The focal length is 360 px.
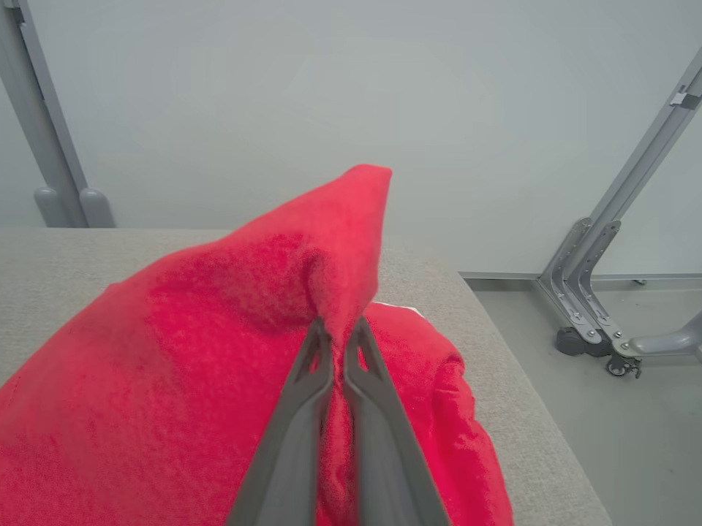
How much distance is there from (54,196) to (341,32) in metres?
0.526

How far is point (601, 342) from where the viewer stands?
0.713 metres

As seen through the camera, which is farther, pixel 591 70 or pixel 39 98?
pixel 591 70

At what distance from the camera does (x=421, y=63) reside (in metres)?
0.557

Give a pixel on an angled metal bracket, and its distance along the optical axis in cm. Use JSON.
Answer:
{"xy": [583, 315], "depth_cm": 74.4}

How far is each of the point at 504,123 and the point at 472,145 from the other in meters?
0.059

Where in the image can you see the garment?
(155, 364)

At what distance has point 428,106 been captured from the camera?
0.596 m

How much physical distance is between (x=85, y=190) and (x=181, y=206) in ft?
0.501

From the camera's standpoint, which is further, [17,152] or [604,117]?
[604,117]

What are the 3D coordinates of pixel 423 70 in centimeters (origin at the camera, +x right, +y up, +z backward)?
(10.6, 28.6, -56.2)

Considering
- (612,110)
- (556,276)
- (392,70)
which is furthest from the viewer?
(556,276)

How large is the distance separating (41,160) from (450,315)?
25.74 inches

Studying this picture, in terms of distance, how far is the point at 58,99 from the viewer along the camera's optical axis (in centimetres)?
49.9

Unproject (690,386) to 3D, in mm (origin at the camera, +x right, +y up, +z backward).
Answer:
(680, -248, -716)

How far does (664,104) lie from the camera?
26.00 inches

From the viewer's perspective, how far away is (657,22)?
571mm

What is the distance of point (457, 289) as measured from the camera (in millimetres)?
325

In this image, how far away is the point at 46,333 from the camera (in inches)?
8.48
